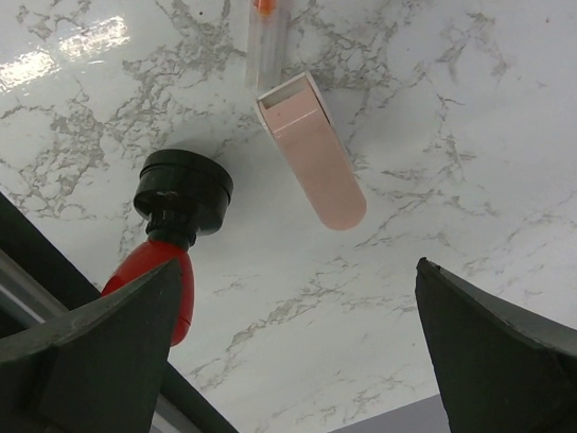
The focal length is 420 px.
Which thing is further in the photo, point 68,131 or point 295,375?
point 295,375

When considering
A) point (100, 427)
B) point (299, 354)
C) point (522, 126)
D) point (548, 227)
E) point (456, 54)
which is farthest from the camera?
point (299, 354)

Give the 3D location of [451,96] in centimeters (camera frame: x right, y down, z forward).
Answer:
(8.1, -5.9, 20.1)

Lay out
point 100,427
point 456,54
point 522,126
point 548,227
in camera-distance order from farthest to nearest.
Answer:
point 548,227, point 522,126, point 456,54, point 100,427

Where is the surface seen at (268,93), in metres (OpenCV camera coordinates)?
(-0.008, -0.051, 0.174)

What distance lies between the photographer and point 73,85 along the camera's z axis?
0.171 meters

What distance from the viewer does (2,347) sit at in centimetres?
8.1

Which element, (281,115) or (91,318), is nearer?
(91,318)

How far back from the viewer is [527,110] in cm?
21.4

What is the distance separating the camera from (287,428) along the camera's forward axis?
0.381 m

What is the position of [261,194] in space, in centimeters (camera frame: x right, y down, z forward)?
(-1.4, -1.1, 21.9)

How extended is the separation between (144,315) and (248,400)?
0.832 feet

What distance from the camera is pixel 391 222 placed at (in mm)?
246

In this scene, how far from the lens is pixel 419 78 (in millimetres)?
193

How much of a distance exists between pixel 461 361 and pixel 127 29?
0.164m

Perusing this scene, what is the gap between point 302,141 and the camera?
0.165 metres

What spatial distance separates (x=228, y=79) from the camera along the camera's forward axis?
18.0cm

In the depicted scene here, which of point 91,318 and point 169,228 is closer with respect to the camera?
point 91,318

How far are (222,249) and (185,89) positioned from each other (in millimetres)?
94

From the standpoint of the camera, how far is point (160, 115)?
0.185 meters

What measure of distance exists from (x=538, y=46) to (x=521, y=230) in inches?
4.89

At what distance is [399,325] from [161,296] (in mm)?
224

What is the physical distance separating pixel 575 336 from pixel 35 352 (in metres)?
0.102
